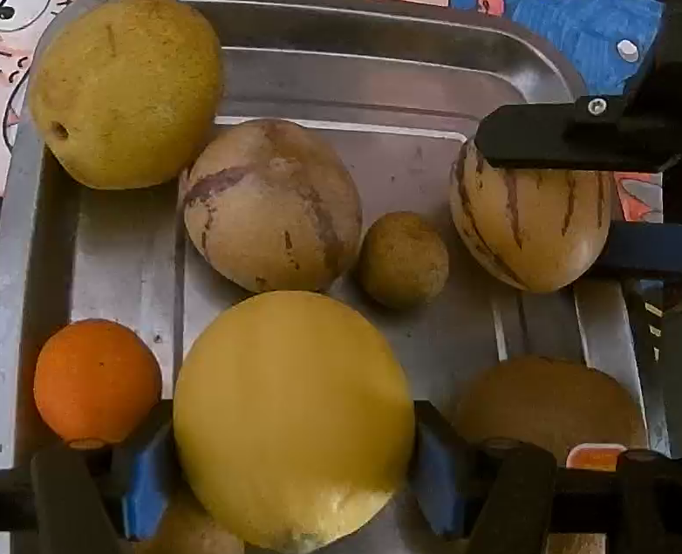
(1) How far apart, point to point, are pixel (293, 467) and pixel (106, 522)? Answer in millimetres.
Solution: 43 mm
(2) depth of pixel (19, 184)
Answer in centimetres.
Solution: 16.9 cm
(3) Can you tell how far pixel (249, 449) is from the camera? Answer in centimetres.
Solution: 11.4 cm
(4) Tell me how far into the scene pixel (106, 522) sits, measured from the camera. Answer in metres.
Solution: 0.076 m
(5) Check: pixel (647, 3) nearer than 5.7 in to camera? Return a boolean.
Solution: false
